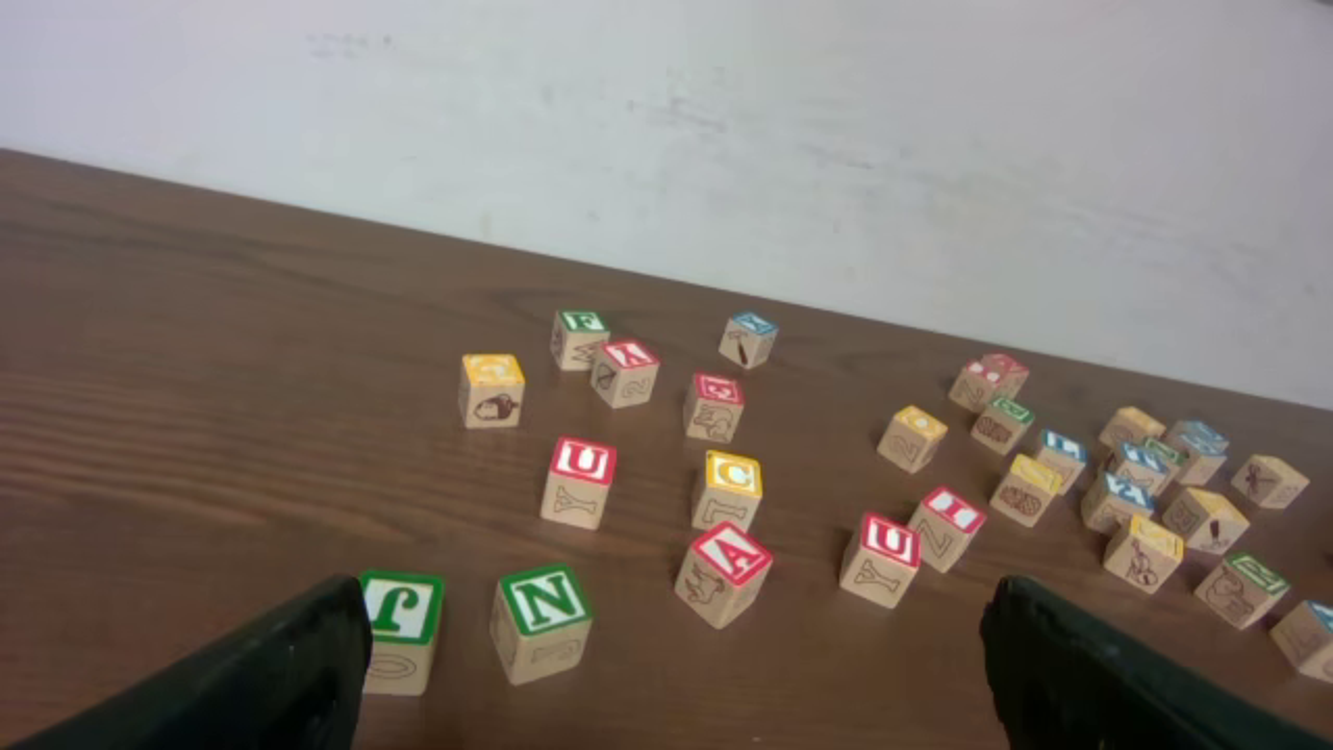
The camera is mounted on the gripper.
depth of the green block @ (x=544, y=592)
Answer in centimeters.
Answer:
26.1 cm.
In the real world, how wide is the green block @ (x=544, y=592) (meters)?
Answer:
That'd be about 0.027 m.
